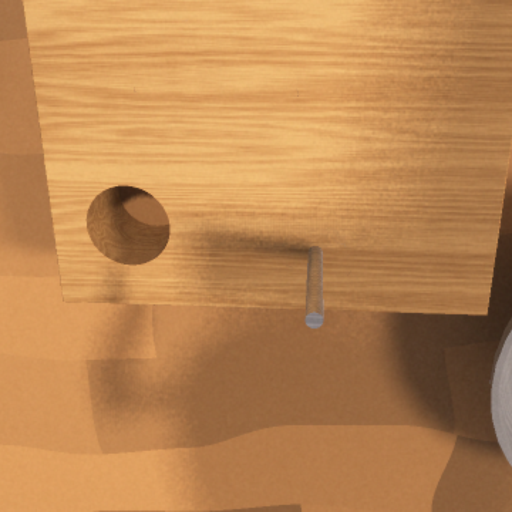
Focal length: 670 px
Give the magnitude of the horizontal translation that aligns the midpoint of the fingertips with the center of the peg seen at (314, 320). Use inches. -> 1.9 inches
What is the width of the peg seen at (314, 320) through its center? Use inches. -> 0.2 inches
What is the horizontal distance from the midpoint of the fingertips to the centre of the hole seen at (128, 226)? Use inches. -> 2.7 inches
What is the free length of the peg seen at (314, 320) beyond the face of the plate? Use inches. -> 2.2 inches
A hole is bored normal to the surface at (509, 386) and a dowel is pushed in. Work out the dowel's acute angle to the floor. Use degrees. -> 40°
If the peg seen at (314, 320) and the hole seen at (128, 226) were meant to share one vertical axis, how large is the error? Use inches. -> 2.9 inches
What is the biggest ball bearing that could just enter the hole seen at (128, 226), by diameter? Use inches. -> 1.3 inches
